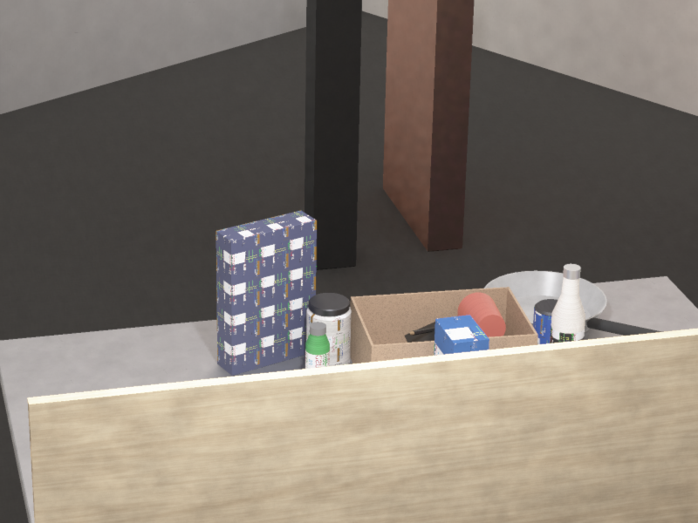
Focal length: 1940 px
**Question:** What's the camera-distance offset of the bottle near <317, 347> beyond the surface at <41, 424> in metres?
**Answer:** 0.70 m

**Question:** What's the camera-distance offset of the surface at <389, 209> beyond the box near <264, 290> in metres?
**Answer:** 2.61 m

**Question:** Please determine how far apart the bottle near <317, 347> and the surface at <588, 103> are. Measure in metres.
**Answer:** 3.77 m

**Question:** Not the pixel distance, the real one: how far is the jar near <335, 323> from the box near <264, 290> in metres?
**Answer:** 0.14 m

**Question:** How far does the camera sit from the surface at <137, 458> in metres?
**Answer:** 2.81 m

